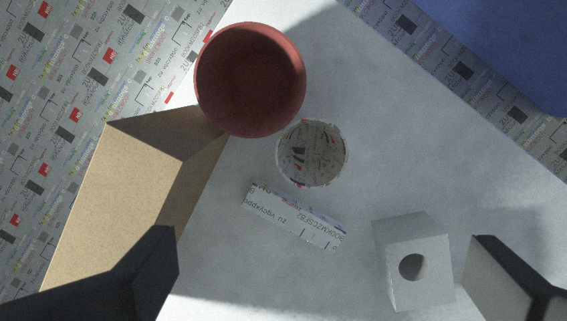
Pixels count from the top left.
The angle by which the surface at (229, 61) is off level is 75°.
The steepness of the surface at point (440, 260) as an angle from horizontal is 0°.
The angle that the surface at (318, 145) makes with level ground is 0°.
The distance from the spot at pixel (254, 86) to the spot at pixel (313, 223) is 6.0 inches.
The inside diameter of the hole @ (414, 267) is 1.1 inches.
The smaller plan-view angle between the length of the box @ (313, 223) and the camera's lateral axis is 29°.
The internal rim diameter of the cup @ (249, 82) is 3.3 inches.
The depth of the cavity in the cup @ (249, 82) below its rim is 3.2 inches.
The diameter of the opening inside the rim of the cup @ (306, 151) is 2.3 inches.
